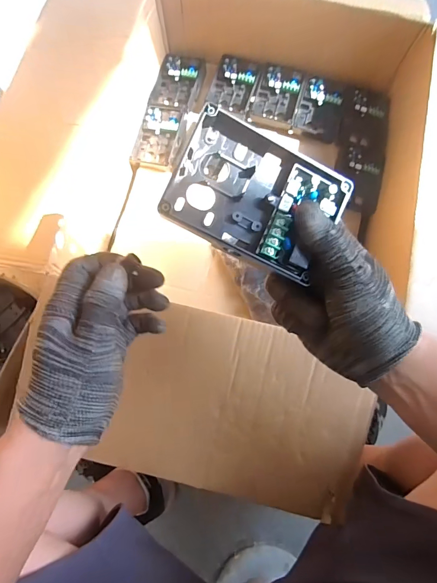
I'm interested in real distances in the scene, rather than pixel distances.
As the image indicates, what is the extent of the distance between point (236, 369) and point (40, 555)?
0.27m

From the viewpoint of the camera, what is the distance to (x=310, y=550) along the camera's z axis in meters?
0.42

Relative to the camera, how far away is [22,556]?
9.36 inches

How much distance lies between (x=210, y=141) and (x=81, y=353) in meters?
0.18

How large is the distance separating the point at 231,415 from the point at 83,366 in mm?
256

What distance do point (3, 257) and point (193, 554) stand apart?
0.64 metres

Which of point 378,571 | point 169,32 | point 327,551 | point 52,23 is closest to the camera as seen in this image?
point 378,571

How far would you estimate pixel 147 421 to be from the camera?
438 mm

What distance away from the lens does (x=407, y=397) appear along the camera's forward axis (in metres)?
0.25

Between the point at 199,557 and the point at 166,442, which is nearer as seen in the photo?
the point at 166,442

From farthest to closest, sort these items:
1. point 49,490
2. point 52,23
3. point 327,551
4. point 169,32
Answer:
1. point 169,32
2. point 52,23
3. point 327,551
4. point 49,490

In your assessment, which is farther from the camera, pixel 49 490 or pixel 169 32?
pixel 169 32

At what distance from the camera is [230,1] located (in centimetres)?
58.4

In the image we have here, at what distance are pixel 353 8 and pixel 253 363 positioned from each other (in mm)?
604

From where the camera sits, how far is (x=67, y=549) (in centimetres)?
35.1

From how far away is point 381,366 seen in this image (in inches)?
9.88

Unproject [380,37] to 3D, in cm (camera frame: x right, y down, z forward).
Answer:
(28.5, -44.5, 59.0)

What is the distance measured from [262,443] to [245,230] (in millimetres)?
305

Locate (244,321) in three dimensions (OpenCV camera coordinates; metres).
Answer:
(0.033, 0.039, 0.434)

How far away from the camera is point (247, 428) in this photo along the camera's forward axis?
43.5 centimetres

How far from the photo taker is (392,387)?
0.840ft

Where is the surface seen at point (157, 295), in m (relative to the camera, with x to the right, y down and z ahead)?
(-0.054, 0.004, 0.296)
